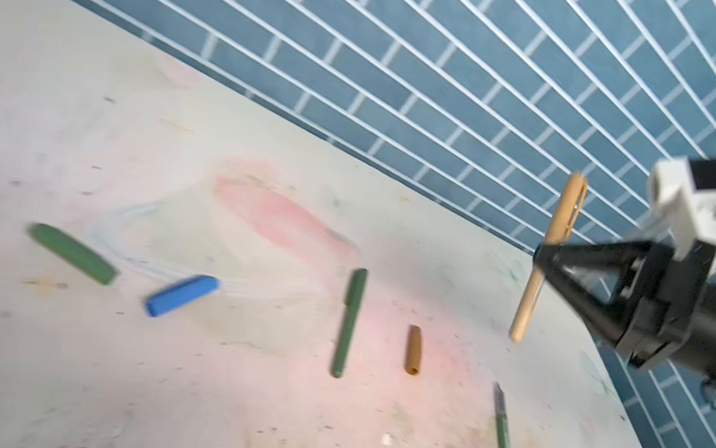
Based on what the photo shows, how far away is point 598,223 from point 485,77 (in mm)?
425

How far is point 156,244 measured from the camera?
385 mm

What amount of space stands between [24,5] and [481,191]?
625 mm

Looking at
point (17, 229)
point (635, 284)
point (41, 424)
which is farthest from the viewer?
point (17, 229)

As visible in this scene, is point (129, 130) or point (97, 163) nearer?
point (97, 163)

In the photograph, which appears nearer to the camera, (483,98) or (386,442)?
(386,442)

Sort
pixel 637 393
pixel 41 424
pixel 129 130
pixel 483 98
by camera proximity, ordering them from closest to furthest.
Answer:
pixel 41 424, pixel 129 130, pixel 483 98, pixel 637 393

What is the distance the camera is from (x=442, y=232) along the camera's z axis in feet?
2.193

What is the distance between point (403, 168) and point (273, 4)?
290 millimetres

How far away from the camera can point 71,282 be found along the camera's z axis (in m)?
0.332

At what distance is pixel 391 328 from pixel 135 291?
0.249 metres

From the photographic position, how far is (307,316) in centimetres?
42.5

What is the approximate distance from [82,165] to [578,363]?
0.710 metres

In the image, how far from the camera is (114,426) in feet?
0.949

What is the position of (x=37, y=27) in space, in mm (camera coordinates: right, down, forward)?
(-299, -174, 466)

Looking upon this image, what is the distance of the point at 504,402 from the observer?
492mm

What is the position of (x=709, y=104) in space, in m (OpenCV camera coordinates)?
(0.586, -0.185, 0.647)

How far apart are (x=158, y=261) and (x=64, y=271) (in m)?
0.062

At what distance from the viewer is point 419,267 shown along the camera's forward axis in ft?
1.890

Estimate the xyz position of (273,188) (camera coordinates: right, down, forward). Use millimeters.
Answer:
(-91, -36, 508)

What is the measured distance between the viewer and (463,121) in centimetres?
65.2

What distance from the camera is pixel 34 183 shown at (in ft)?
1.194

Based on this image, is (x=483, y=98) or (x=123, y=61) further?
(x=483, y=98)
